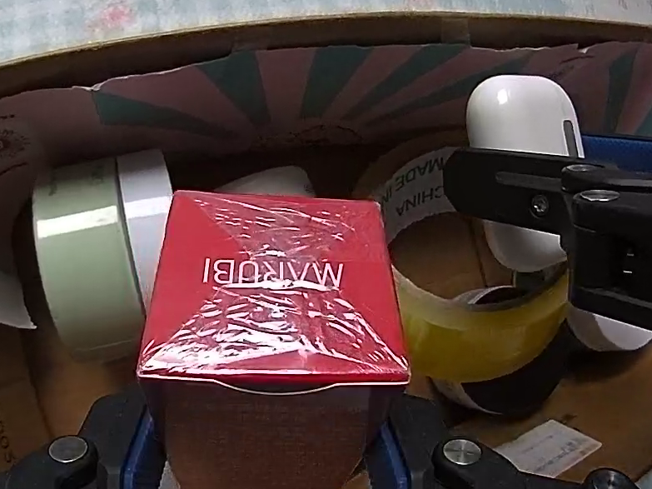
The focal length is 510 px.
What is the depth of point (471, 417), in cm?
20.4
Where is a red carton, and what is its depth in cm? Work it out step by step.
Pixel: (274, 367)
Endpoints: (140, 353), (408, 367)
Size in pixels = √((408 − 140)² + (367 − 353)²) = 268 px
Real size ≈ 4.0 cm
Distance from the camera = focal length × real size ÷ size in pixels = 510 × 4.0 ÷ 268 = 7.6 cm
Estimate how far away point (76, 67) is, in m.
0.123
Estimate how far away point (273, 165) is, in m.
0.220
